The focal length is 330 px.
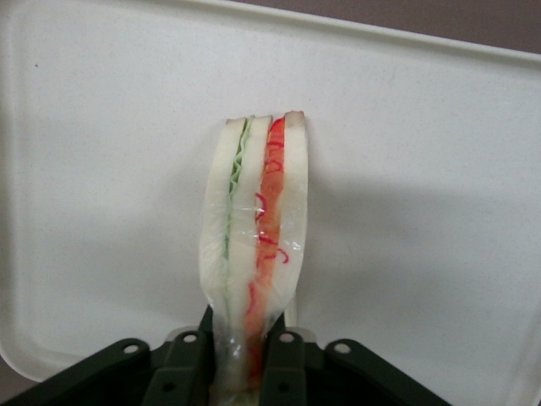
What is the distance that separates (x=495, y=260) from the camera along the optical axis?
0.207 m

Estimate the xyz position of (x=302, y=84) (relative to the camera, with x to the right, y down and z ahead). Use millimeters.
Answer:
(17, -71, 188)

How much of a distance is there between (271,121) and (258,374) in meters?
0.127

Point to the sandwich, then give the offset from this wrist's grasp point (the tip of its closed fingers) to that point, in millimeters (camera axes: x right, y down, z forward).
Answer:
(253, 245), offset (4, -37, -30)

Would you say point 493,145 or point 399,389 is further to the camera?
point 493,145

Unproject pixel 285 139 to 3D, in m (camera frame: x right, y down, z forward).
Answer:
(0.006, -0.034, 0.163)

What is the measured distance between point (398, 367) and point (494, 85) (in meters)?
0.192

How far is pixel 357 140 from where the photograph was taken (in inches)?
7.64

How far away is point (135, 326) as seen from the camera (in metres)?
0.235

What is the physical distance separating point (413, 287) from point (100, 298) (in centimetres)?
21.6

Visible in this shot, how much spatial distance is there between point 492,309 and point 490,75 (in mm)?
147

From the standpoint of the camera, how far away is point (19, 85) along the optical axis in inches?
7.75

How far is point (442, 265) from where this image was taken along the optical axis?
210 millimetres

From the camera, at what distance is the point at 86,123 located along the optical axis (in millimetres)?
201

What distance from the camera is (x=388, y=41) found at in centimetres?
18.0

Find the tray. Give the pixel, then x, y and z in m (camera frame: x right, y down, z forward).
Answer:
(423, 211), at (0.093, 0.003, 0.202)

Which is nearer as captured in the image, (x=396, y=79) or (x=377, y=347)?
(x=396, y=79)

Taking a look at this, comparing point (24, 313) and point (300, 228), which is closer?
point (300, 228)

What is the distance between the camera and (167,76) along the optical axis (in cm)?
19.1
